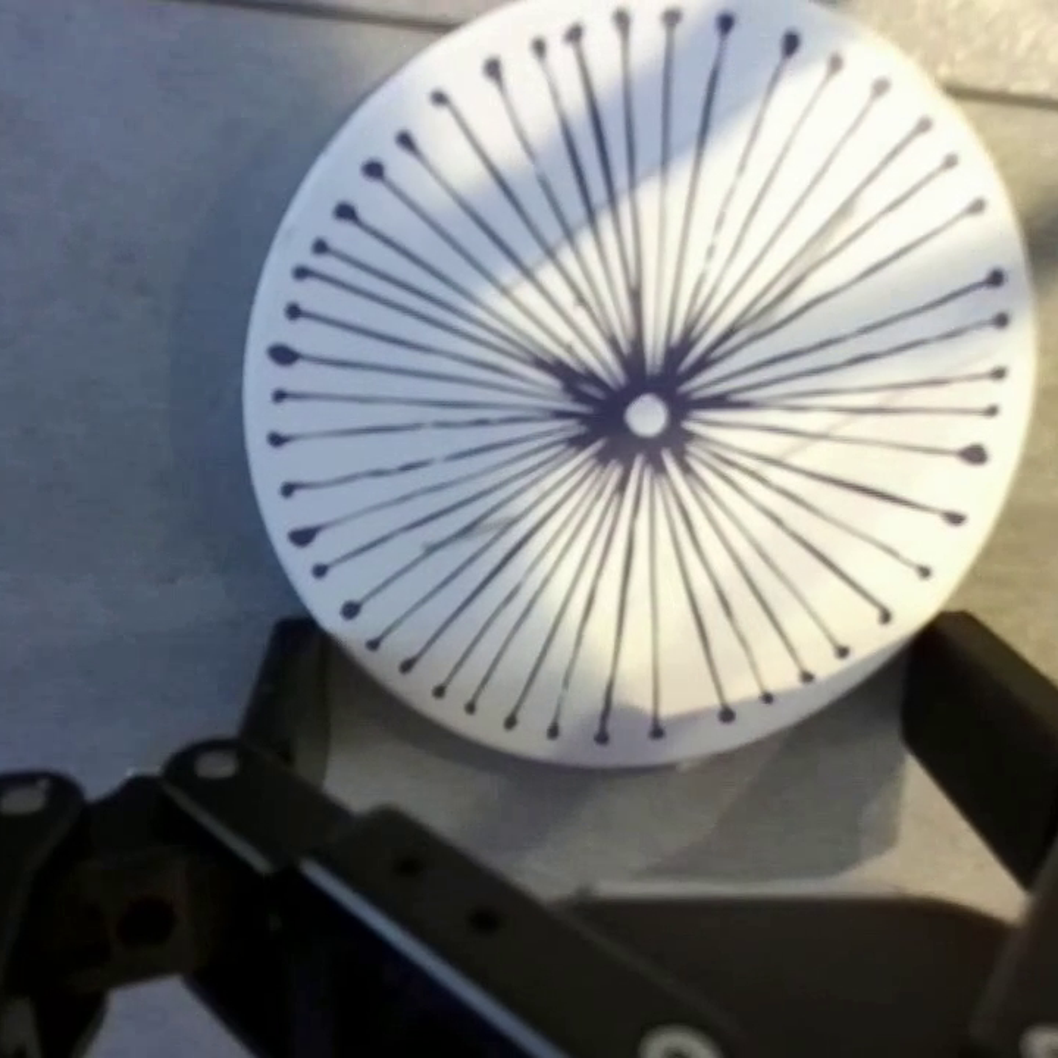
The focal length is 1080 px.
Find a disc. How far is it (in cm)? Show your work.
Location: (637, 369)
Endpoints: (244, 383), (1032, 383)
Size in pixels = 1032 - 244 = 788 px
Actual size ≈ 10.1 cm
Depth = focal length · actual size / size in pixels = 1080 · 10.1 / 788 = 13.8 cm
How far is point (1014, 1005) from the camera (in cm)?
7.4
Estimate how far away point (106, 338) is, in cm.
14.5
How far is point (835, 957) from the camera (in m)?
0.089
